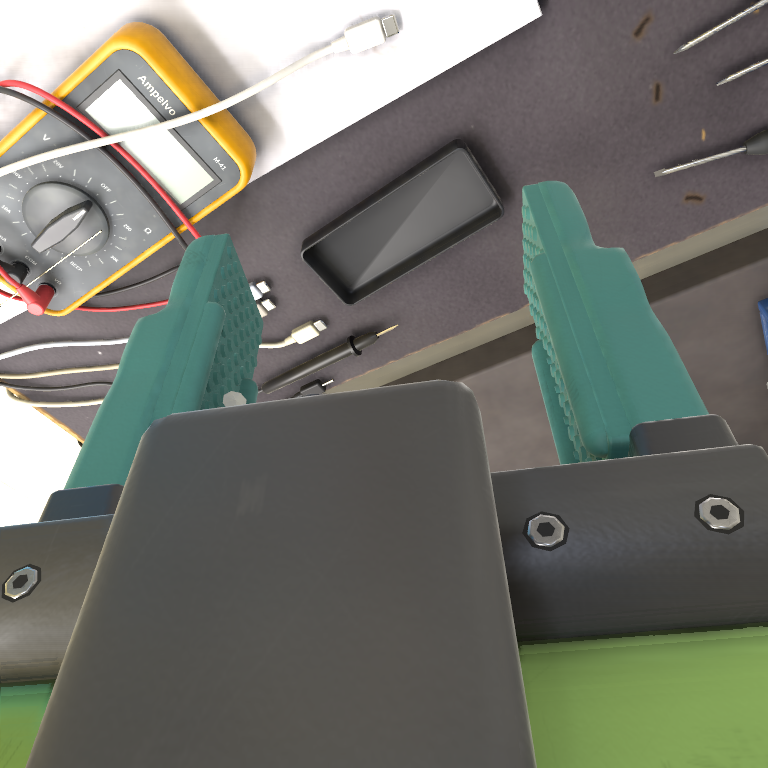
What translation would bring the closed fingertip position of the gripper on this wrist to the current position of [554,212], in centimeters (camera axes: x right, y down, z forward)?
(3.5, -0.5, -2.5)

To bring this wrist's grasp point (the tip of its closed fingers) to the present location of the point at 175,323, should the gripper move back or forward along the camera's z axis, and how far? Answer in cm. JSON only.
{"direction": "back", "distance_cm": 3.1}

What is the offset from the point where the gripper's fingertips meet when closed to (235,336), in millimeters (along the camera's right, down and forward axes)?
(-33, 20, -12)

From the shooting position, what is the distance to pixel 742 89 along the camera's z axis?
315 millimetres

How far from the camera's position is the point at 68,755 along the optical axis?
0.039m

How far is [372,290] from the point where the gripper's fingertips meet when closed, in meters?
0.230

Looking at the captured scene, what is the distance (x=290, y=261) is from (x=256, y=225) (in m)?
0.030

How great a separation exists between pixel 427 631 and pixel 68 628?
4.9 cm

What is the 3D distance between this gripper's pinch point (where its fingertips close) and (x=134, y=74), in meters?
0.189

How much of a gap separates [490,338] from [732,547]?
423mm

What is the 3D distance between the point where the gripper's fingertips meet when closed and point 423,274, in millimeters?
239

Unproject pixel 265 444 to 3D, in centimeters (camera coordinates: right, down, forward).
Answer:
(-1.0, 0.5, 5.4)

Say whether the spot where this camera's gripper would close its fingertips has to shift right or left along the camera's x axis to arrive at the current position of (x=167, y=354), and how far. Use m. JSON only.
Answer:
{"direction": "left", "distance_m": 0.040}

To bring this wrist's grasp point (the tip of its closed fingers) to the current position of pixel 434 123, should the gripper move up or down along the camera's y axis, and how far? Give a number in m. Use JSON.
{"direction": "up", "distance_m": 0.103}

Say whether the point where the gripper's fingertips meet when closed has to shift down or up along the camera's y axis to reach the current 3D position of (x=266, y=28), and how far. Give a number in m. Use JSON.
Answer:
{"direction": "up", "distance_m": 0.129}

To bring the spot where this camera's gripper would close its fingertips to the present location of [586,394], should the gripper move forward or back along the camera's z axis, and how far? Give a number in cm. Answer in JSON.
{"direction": "back", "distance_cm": 6.0}

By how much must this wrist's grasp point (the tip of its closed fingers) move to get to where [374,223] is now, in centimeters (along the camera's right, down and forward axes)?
(-0.5, -6.1, 20.8)

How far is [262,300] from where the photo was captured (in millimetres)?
400

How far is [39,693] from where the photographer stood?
2.57 inches

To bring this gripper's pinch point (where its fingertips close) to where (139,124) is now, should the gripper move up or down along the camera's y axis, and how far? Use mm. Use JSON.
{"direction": "up", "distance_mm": 86}
